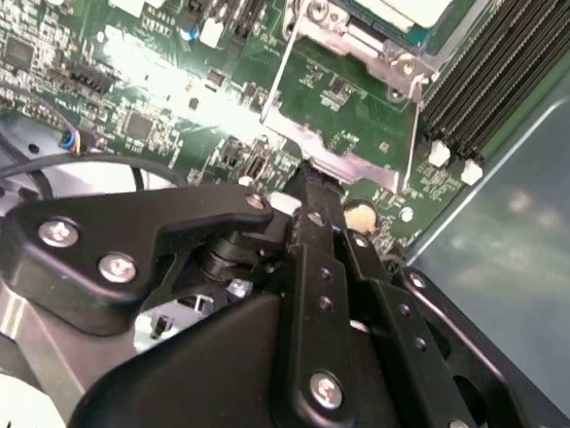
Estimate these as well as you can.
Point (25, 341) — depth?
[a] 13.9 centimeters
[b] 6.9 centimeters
[b]
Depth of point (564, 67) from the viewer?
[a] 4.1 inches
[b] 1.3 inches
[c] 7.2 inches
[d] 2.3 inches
[c]
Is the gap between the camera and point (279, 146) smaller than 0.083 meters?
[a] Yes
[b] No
[b]
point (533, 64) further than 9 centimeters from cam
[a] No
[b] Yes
[b]
